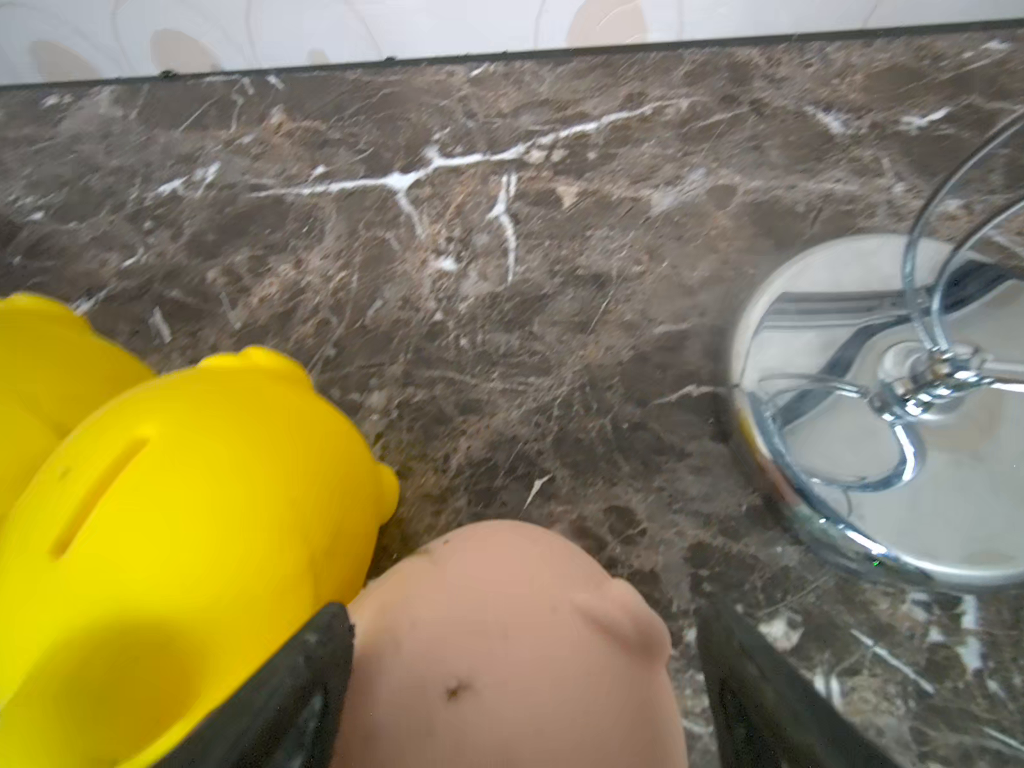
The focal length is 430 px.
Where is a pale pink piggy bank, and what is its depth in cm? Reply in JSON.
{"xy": [513, 651], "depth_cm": 9.0}
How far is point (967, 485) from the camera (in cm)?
16.2
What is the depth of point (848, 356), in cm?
18.1
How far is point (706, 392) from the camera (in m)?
0.205
